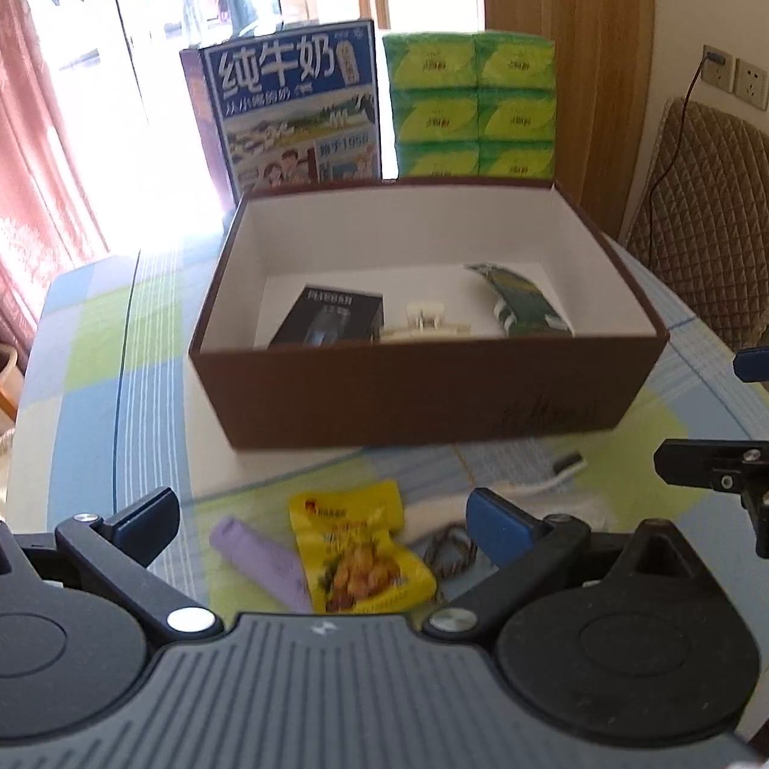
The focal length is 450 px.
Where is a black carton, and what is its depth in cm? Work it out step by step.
Location: (332, 316)
Edge pixels: (285, 317), (383, 313)
Apparent size = √((383 - 285)² + (317 - 313)²) = 98 px
Actual size ≈ 8.7 cm
Distance = focal length · actual size / apparent size = 450 · 8.7 / 98 = 39.9 cm
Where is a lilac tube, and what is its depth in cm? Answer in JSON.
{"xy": [267, 561], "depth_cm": 27.9}
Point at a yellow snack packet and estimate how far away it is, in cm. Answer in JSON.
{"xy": [361, 556], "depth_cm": 27.0}
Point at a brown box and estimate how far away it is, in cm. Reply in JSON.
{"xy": [429, 385], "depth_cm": 28.6}
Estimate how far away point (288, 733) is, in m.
0.039
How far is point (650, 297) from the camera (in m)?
0.440
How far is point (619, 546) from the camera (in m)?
0.078
